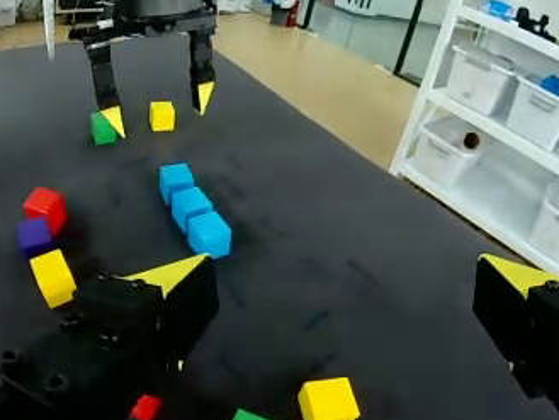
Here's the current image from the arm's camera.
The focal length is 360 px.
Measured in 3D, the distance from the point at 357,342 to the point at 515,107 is 132.9 centimeters.
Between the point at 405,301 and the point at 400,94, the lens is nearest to the point at 405,301.
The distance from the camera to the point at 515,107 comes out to 115.9 centimeters.
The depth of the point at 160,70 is 62.6 centimeters.
